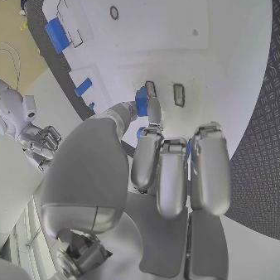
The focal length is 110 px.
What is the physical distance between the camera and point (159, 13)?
0.216ft

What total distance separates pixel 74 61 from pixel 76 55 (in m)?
0.030

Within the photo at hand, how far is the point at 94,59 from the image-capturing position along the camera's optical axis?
16.3 centimetres

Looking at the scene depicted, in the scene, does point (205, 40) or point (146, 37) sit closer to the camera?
point (205, 40)

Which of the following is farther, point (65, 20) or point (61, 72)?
point (61, 72)

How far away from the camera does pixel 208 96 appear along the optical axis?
0.313ft

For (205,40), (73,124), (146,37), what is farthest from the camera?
(73,124)

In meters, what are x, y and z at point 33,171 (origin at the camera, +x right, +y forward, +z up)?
(-1.300, 0.983, -0.343)

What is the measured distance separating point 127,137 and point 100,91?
0.140 meters

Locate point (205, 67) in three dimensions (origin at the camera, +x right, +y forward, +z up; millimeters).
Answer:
(57, 79, 48)

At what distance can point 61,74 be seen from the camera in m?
0.363

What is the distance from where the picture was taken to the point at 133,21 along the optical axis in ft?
0.267

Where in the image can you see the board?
(202,3)

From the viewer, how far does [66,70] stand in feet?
0.985

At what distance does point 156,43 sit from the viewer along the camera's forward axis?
8.7cm

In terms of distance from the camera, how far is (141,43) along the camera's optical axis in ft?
0.310

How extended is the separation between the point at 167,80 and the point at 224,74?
0.057 meters

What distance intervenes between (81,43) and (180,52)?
0.443ft
